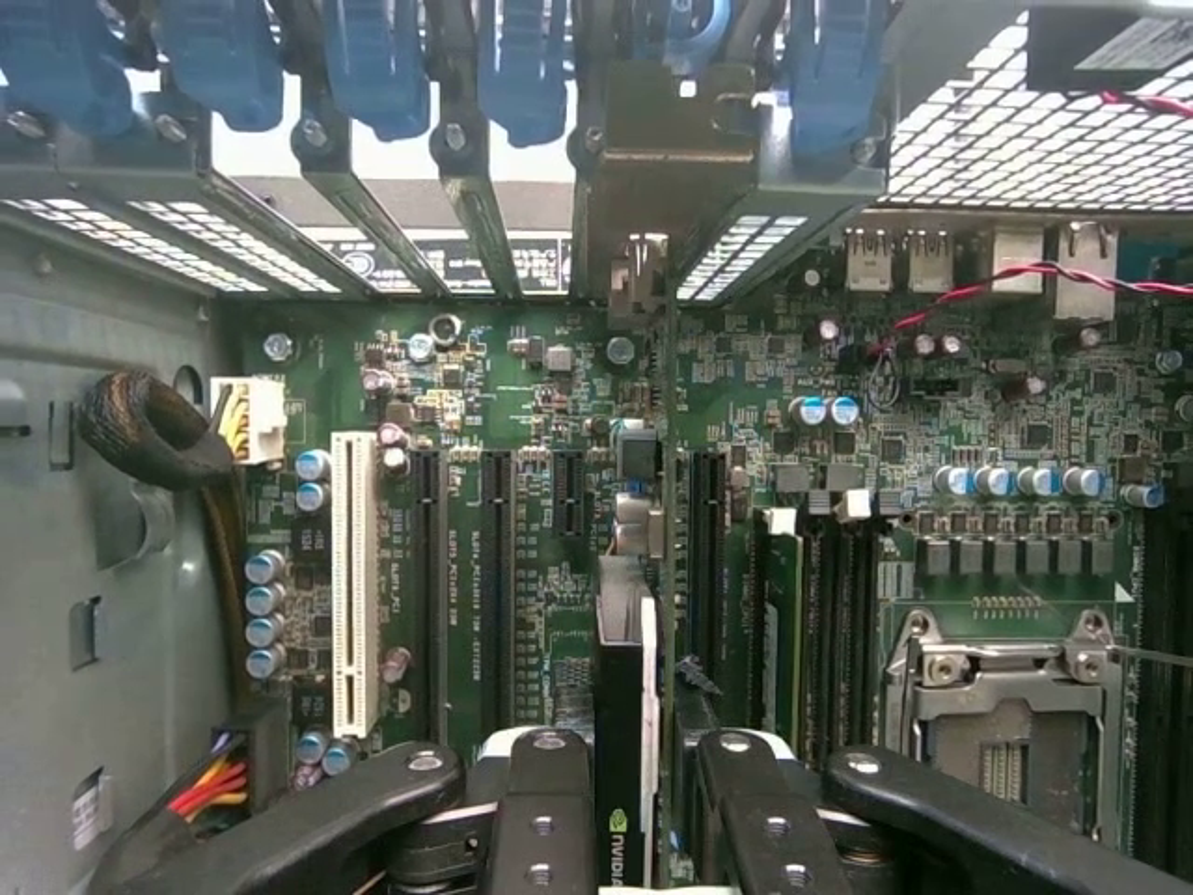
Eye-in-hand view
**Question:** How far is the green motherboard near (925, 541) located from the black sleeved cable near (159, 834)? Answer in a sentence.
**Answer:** From the green motherboard near (925, 541) to the black sleeved cable near (159, 834) it is 216 millimetres.

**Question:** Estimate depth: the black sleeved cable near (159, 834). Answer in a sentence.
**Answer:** The z-distance from the camera to the black sleeved cable near (159, 834) is 164 millimetres.

